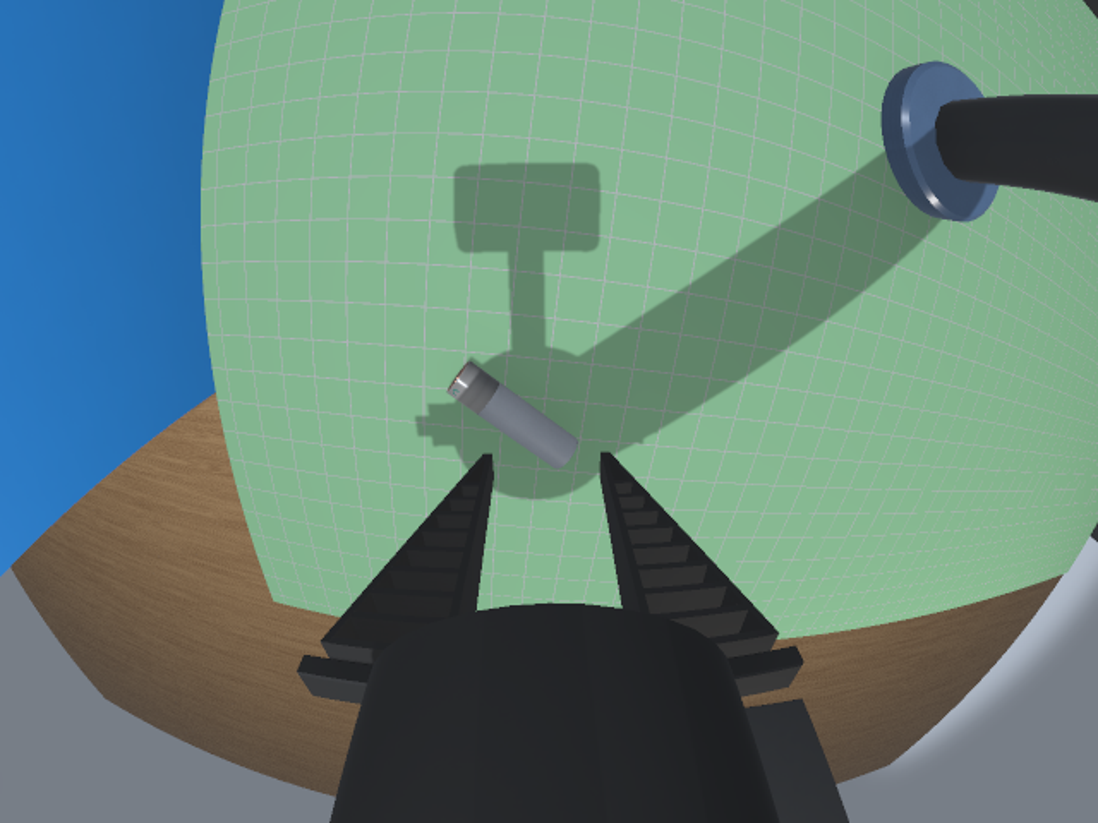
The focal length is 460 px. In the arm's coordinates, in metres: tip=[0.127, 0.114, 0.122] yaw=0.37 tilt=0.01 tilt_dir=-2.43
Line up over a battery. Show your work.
Battery: at (512, 415)
Spot straight below the gripper: (546, 404)
Offset right in the image ≈ -0.015 m
Offset up in the image ≈ 0.003 m
Image right, in the arm's axes = (cos(yaw), sin(yaw)) = (cos(0.37), sin(0.37)) = (0.932, 0.362)
Image up, in the arm's axes = (-sin(yaw), cos(yaw)) = (-0.362, 0.932)
Move = offset right × image right + offset up × image up = -0.015 × (0.932, 0.362) + 0.003 × (-0.362, 0.932) = (-0.015, -0.003) m
Target = tip + move = (0.127, 0.114) + (-0.015, -0.003) = (0.112, 0.111) m
Length of the move = √((-0.015)² + (-0.003)²) = 0.015 m
Lined up before moving (within 0.02 m)? 0.015 < 0.02, so yes
